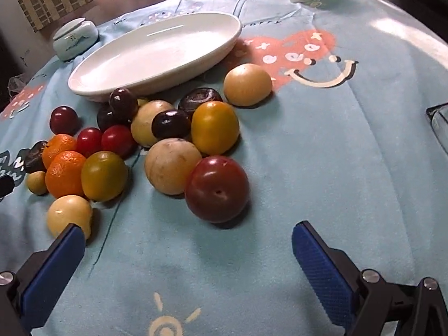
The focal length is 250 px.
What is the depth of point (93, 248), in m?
0.171
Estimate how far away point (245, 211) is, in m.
0.152
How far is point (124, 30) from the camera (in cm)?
56.5
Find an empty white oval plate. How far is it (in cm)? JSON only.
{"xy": [151, 55], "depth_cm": 37.2}
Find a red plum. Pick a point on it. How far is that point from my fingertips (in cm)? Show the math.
Where the fingertips would meet: at (191, 222), depth ≈ 12.9 cm
Red plum: at (217, 188), depth ≈ 13.7 cm
Forward = object depth - fingertip depth = 13.7 - 12.9 = 0.8 cm
Right of the fingertips ≈ 1.4 cm
Down from the fingertips ≈ -1.7 cm
Total distance = √(forward² + right² + down²) = √(0.8² + 1.4² + (-1.7)²) = 2.3 cm
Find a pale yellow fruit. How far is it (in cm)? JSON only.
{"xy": [69, 214], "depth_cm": 16.4}
